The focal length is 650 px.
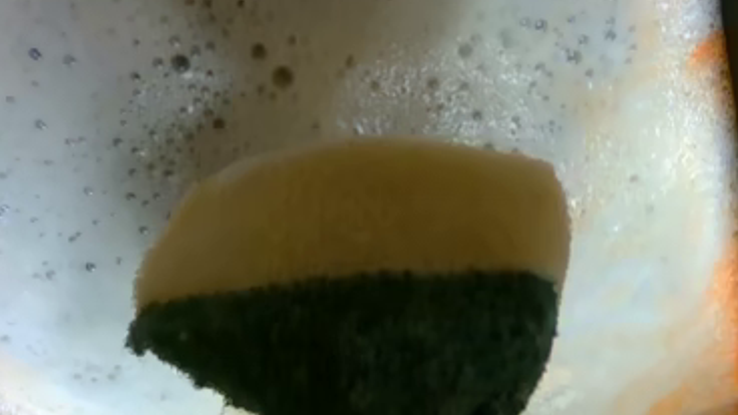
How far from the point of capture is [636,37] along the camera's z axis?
0.387 feet

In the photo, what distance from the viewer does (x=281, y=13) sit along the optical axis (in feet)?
0.351

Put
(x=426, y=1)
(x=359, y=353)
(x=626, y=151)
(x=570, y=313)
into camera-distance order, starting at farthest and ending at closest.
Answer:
(x=570, y=313)
(x=626, y=151)
(x=426, y=1)
(x=359, y=353)

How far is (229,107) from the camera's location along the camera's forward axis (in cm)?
11.5

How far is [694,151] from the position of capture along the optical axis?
13.4 centimetres

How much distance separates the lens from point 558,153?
0.131 m

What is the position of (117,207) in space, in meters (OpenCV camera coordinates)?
(-0.047, 0.000, 0.123)

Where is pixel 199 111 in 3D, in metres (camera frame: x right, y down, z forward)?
(-0.029, -0.017, 0.115)

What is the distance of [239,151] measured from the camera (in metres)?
0.120

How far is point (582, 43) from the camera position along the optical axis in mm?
118

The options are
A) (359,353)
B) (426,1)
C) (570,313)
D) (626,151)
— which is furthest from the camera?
(570,313)

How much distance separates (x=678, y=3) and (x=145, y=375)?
0.135m

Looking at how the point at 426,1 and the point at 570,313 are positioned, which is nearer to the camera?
the point at 426,1

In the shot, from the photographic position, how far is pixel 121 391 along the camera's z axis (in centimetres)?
15.1

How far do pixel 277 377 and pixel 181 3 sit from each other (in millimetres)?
64

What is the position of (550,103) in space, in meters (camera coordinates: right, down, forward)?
(0.035, -0.020, 0.124)

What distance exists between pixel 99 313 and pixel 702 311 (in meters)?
0.145

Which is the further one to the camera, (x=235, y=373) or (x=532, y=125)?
(x=532, y=125)

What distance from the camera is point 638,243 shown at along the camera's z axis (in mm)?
147

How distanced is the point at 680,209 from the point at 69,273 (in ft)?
0.428

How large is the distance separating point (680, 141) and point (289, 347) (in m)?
0.101

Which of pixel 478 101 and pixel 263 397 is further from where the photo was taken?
pixel 478 101
